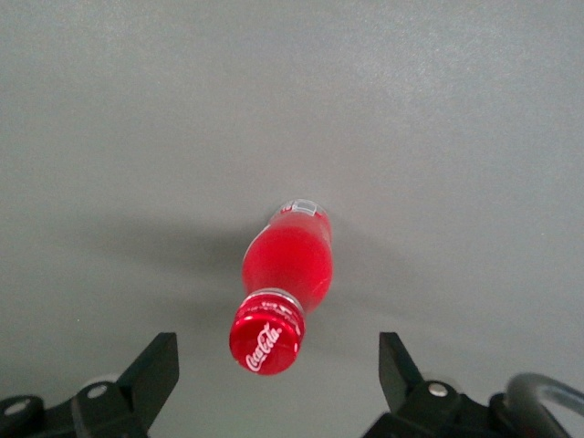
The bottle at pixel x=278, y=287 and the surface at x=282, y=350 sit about 0.028 metres from each other.
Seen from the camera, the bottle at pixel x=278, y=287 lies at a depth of 0.138 metres.
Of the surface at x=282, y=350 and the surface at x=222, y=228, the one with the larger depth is the surface at x=222, y=228.
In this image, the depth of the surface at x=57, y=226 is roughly 0.313 metres.
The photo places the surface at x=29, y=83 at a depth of 0.288 metres.
